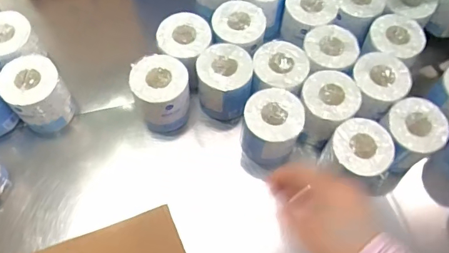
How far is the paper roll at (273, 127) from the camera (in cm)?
76.3
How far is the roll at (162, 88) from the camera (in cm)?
78.9
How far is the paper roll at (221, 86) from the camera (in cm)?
79.7
